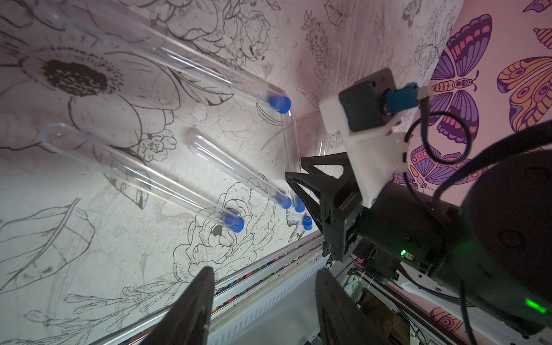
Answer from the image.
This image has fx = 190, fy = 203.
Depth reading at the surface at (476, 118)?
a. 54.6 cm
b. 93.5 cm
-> a
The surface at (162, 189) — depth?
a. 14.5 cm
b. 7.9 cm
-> a
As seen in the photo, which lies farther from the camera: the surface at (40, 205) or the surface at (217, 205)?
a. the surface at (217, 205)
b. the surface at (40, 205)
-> a
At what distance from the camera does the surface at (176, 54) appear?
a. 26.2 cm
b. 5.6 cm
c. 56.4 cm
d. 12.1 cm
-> d
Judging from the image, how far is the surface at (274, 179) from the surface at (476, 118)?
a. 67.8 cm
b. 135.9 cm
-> a
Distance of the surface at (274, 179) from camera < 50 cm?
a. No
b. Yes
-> b
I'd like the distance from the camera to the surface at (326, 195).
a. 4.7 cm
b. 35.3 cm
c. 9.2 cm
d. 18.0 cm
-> d
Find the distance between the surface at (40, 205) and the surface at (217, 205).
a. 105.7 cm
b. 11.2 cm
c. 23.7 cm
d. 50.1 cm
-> b
